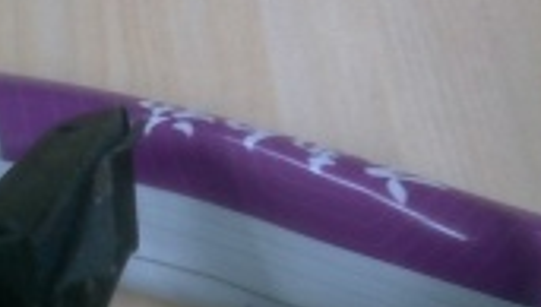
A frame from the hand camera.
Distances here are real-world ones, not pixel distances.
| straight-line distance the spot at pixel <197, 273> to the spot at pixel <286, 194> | 0.8 inches |
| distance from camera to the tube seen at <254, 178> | 4.6 inches |
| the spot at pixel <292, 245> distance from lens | 4.7 inches |
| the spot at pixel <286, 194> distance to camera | 4.6 inches |
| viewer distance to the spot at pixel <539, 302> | 4.1 inches |
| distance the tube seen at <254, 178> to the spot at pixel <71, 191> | 1.9 inches |
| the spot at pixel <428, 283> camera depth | 4.7 inches |
